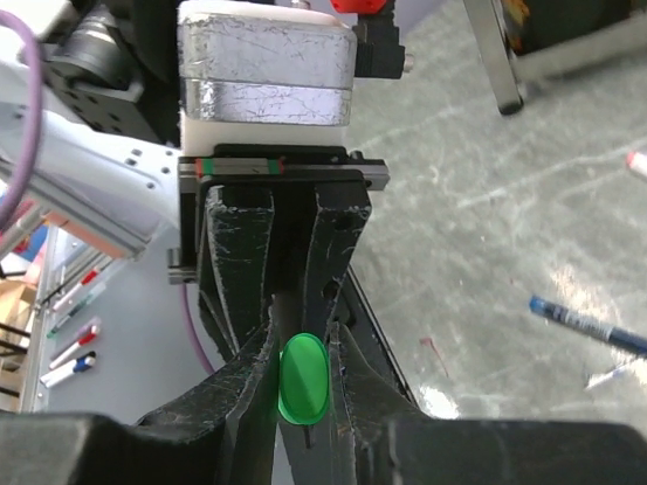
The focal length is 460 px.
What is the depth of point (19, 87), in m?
0.282
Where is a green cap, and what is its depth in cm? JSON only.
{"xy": [304, 361], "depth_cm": 13.5}
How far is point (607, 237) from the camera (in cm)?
34.0
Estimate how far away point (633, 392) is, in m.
0.287
